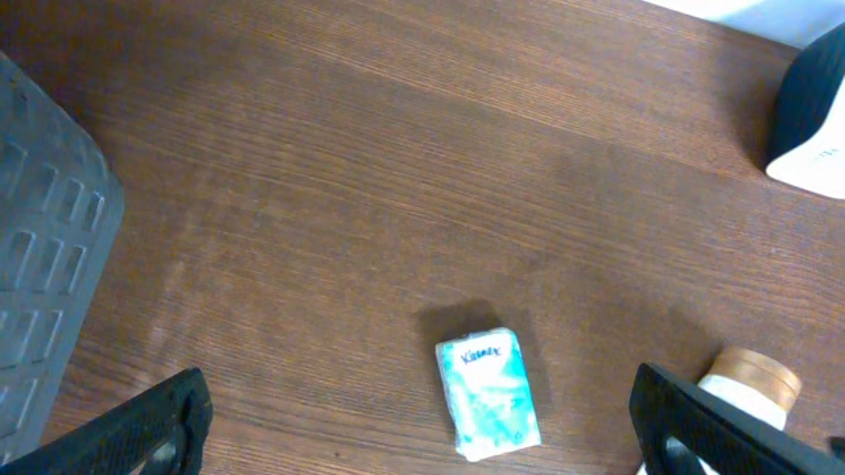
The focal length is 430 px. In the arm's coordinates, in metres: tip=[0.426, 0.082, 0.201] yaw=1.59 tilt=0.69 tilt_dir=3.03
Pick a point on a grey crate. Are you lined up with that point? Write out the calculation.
Grey crate: pixel (60, 189)
Going straight down, the gripper lands at: (388, 352)
Offset right in the picture ≈ -0.170 m
Offset up in the picture ≈ 0.080 m
Picture right, in the arm's axes = (cos(yaw), sin(yaw)) = (cos(1.59), sin(1.59)) = (-0.019, 1.000)
Picture up, in the arm's axes = (-sin(yaw), cos(yaw)) = (-1.000, -0.019)
Move = offset right · picture right + offset up · picture up = -0.170 · (-0.019, 1.000) + 0.080 · (-1.000, -0.019) = (-0.077, -0.172) m
Goal = tip + move = (0.426, 0.082) + (-0.077, -0.172) = (0.349, -0.090) m
Distance to move = √((-0.077)² + (-0.172)²) = 0.188 m
Lined up (within 0.02 m)? 0.188 ≥ 0.02, so no
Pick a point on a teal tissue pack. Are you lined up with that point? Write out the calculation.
Teal tissue pack: pixel (479, 358)
Going straight down, the gripper lands at: (388, 352)
Offset right in the picture ≈ 0.059 m
Offset up in the picture ≈ -0.002 m
Picture right, in the arm's axes = (cos(yaw), sin(yaw)) = (cos(1.59), sin(1.59)) = (-0.019, 1.000)
Picture up, in the arm's axes = (-sin(yaw), cos(yaw)) = (-1.000, -0.019)
Move = offset right · picture right + offset up · picture up = 0.059 · (-0.019, 1.000) + (-0.002) · (-1.000, -0.019) = (0.001, 0.059) m
Goal = tip + move = (0.426, 0.082) + (0.001, 0.059) = (0.427, 0.141) m
Distance to move = √(0.001² + 0.059²) = 0.059 m
Lined up (within 0.02 m)? 0.059 ≥ 0.02, so no
